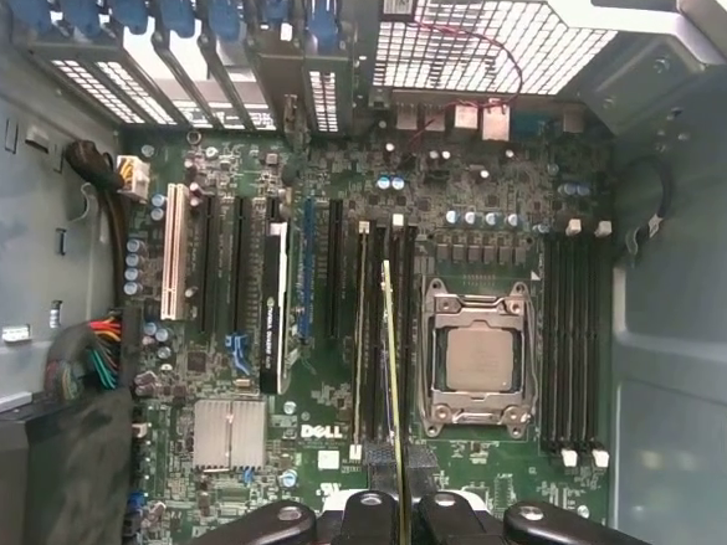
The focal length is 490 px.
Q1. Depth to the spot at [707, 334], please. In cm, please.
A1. 24.5

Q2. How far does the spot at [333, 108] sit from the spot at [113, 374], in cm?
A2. 20.3

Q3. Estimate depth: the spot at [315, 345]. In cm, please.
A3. 32.2

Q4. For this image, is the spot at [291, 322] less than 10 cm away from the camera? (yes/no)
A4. no

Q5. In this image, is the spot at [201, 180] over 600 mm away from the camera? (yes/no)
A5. no

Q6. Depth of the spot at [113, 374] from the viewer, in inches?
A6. 11.5

